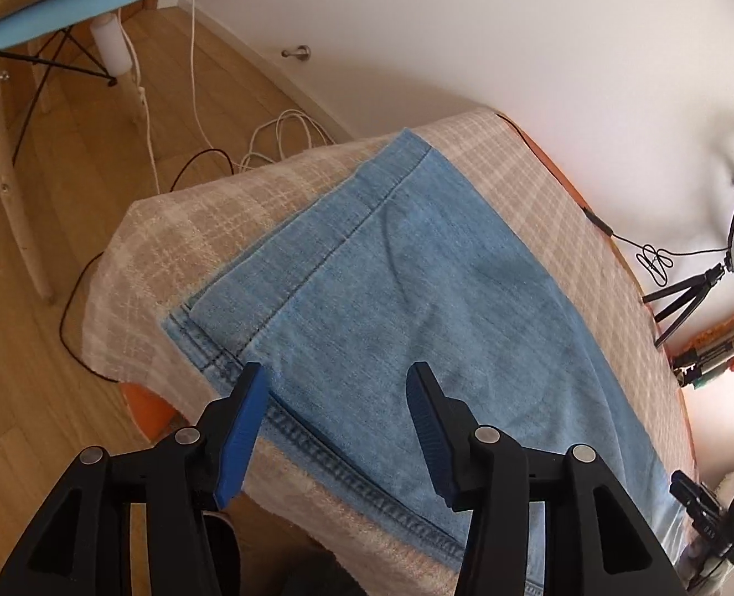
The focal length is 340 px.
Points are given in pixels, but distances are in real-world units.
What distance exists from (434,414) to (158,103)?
0.866 m

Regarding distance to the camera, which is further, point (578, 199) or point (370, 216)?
point (578, 199)

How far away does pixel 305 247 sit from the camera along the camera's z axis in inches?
7.21

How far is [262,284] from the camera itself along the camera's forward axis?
162mm

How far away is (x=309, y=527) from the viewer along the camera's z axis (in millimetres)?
165

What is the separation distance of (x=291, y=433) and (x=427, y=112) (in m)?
0.699

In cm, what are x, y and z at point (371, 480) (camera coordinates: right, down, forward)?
(0.3, 8.6, 14.4)

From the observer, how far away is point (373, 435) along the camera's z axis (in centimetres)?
15.5

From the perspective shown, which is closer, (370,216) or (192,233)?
(192,233)

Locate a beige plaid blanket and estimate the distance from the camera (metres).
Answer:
(537, 174), 0.428 metres

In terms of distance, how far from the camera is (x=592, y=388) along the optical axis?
0.259m

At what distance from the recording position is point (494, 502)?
0.181 feet

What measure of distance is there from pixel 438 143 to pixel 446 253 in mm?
148

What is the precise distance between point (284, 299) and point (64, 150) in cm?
69.9

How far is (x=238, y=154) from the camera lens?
649 mm

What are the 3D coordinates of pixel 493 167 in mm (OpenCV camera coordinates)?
(148, -148, 353)

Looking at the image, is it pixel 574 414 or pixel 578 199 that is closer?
pixel 574 414

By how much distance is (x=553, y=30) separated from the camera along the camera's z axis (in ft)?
1.278
